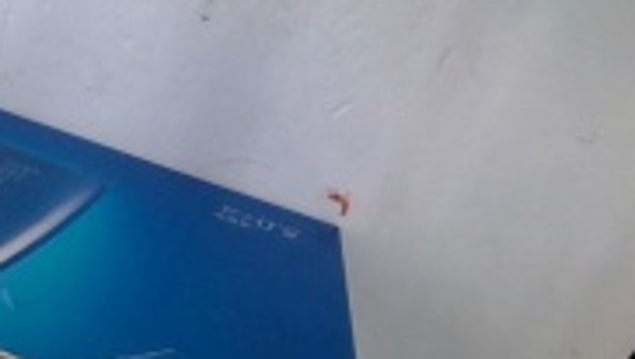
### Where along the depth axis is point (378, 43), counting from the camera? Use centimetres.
29.8 cm.

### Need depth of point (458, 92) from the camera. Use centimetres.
30.5 cm.

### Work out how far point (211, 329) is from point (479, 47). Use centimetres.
16.5 cm.

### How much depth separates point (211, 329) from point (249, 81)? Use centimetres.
10.5 cm.

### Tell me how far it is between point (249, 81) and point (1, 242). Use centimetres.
13.3 cm.

